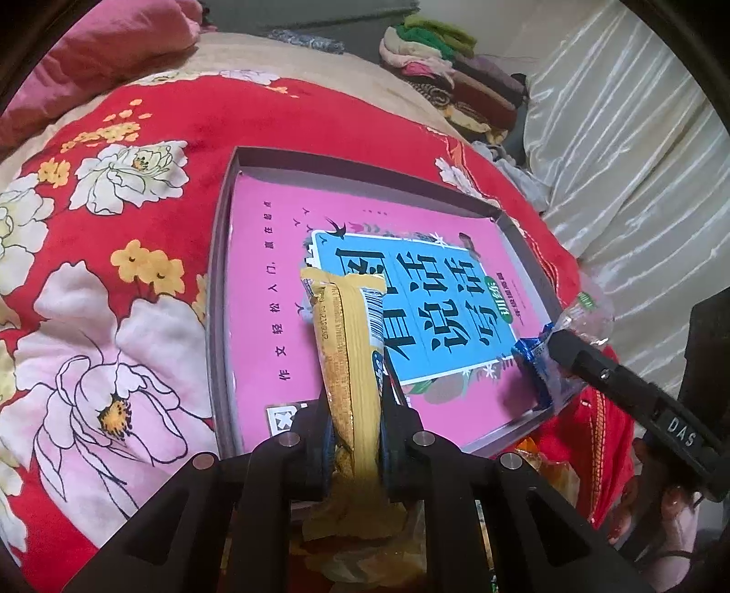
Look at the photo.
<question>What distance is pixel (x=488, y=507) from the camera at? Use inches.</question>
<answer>I'd say 2.4 inches.</answer>
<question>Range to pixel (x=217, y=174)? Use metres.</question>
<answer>0.184 metres from the camera.</answer>
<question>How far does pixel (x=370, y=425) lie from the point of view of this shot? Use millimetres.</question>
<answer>The camera is 88 millimetres from pixel (x=370, y=425).</answer>
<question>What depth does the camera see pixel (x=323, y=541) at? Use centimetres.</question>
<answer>It's 8.7 centimetres away.</answer>
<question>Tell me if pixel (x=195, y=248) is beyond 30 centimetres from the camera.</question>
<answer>no</answer>
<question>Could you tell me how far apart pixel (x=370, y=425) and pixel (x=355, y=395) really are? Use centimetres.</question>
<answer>I get 1.2 centimetres.</answer>
